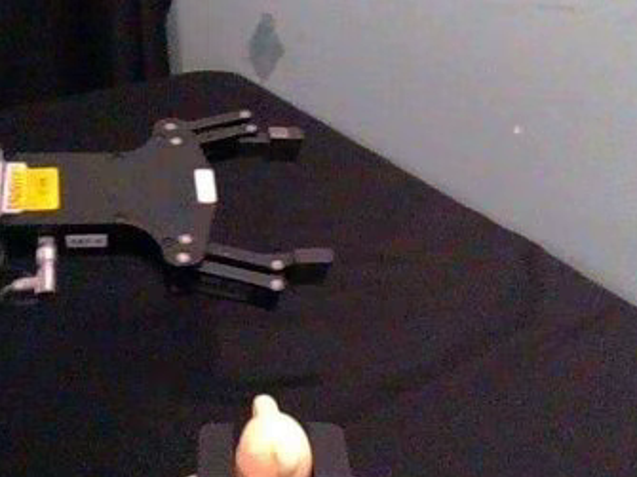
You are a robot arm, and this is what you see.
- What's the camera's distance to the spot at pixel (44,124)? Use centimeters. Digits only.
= 70.8
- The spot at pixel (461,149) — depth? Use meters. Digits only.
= 0.600
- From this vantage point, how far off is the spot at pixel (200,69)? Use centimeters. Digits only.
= 91.6
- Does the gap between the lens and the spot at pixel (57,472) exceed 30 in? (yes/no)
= No
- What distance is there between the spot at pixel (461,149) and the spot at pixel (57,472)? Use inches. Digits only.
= 15.2
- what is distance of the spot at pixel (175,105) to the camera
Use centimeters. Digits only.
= 75.9
